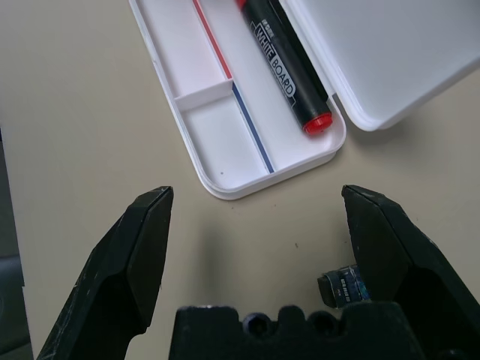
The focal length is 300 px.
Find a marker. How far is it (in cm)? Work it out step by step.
Position in the image: (312, 112)
Edge pixels: (271, 69), (298, 55)
Size in the image = √((298 - 271)² + (69 - 55)²) = 30 px
True size ≈ 1.7 cm
Depth = focal length · true size / size in the image = 300 · 1.7 / 30 = 17.0 cm
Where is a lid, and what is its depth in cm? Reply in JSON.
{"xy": [387, 55], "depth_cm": 13.7}
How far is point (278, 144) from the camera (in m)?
0.170
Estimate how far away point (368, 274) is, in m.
0.098
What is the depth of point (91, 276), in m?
0.073
